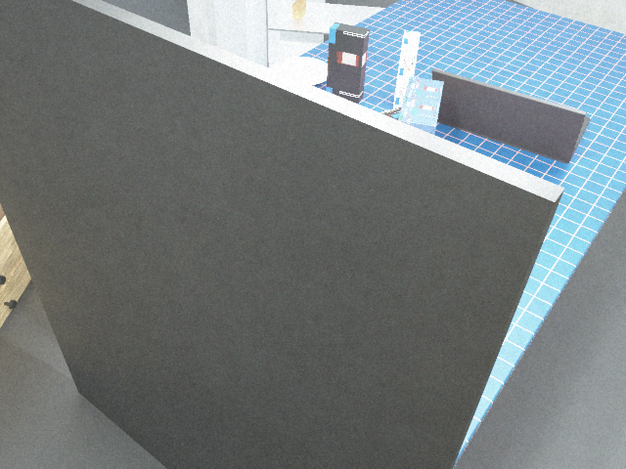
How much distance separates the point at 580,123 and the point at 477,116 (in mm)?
227

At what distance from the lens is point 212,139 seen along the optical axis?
0.602 metres

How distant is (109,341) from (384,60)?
1.044 metres

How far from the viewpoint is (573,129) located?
3.945 feet

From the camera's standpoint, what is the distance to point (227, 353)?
85.4 cm

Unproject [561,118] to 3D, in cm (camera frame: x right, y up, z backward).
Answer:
(49.3, 22.9, -118.9)

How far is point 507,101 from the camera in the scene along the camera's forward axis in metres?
1.225

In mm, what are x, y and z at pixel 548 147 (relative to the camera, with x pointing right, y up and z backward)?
(511, 190, -1304)

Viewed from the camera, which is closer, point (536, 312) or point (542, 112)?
point (536, 312)

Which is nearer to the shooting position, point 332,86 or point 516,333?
point 516,333

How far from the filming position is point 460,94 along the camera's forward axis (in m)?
1.286

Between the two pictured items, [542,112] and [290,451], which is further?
[542,112]

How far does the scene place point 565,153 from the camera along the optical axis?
129.5 cm

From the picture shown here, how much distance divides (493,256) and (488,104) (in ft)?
2.920

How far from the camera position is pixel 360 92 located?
1.475 metres

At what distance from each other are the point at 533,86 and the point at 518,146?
318 mm

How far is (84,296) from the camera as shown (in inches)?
43.71
